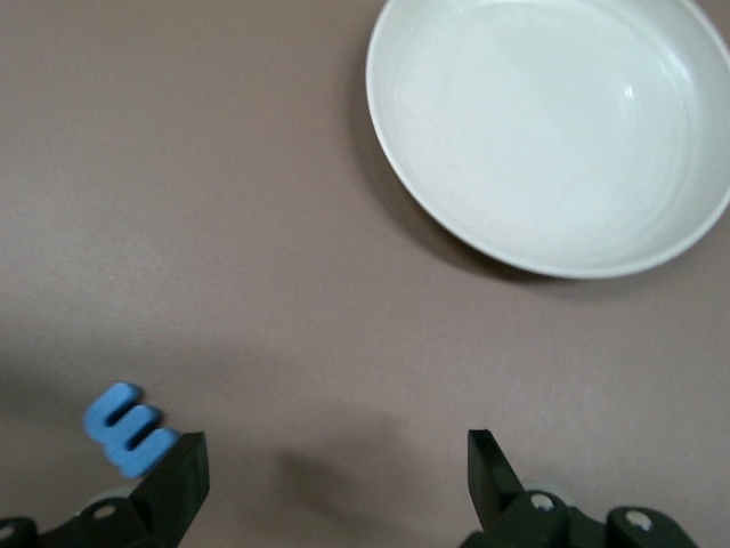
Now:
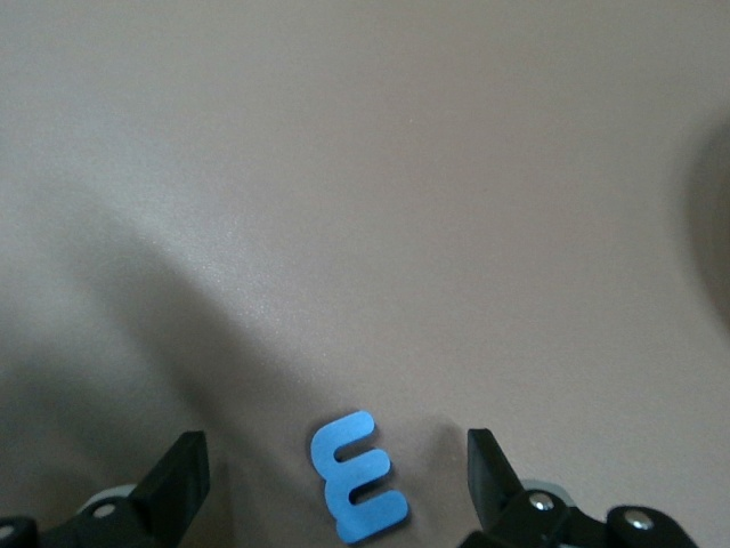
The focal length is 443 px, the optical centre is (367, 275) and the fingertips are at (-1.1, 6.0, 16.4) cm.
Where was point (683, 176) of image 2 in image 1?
[343, 92]
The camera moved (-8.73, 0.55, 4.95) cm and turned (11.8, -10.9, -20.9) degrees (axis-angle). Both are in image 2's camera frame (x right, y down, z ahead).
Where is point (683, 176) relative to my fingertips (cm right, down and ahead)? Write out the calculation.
Same point in image 1: (343, 92)
Lens distortion: small
Without the rotation = (343, 92) rotated by (-11.8, 10.9, 20.9) degrees = (474, 206)
Parallax in x = 474 - 683 = -209 px
Pixels from centre = 474 - 367 = 107 px
Depth = (focal length * move right - pixels from centre * move ahead) / parallax = (443 * (-8.73) - 107 * 4.95) / (-209) = (-3867.39 - 529.65) / (-209) = -4397.04 / (-209) = 21.0 cm
Right of the camera: about 15.2 cm
Down from the camera: about -4.8 cm
From the fingertips = (right, down, depth) - fingertips = (15.2, -4.8, 21.0) - (-1.1, 6.0, 16.4) = (16.3, -10.8, 4.6) cm
If I closed now, would that point be between the fingertips? no
